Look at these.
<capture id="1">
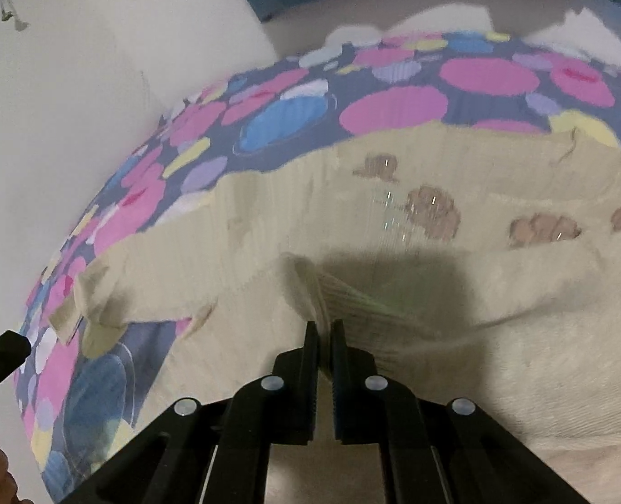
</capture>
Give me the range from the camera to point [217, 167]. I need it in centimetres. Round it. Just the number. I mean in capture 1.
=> 36
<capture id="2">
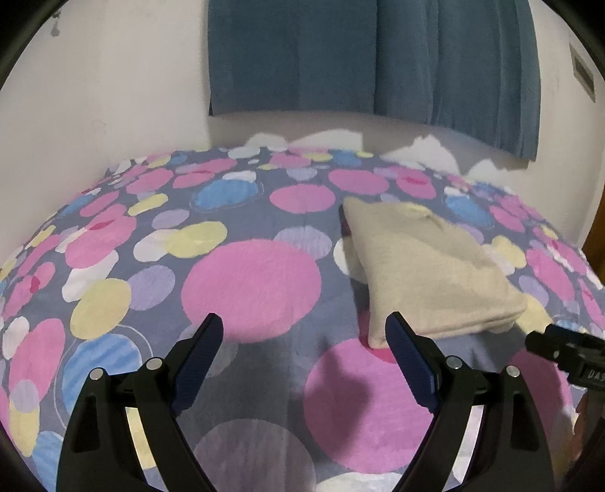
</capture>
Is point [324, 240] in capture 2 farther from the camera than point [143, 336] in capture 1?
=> yes
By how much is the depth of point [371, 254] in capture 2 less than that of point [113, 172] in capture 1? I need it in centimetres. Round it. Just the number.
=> 55
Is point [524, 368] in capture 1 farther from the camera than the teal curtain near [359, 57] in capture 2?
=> no
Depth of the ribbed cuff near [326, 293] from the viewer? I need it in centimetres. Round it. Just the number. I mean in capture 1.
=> 15
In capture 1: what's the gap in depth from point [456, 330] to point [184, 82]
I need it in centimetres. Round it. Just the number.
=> 67
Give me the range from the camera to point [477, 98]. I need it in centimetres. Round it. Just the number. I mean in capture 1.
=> 25
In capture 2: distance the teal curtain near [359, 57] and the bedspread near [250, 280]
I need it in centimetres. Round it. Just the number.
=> 72
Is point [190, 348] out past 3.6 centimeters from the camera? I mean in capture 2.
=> yes
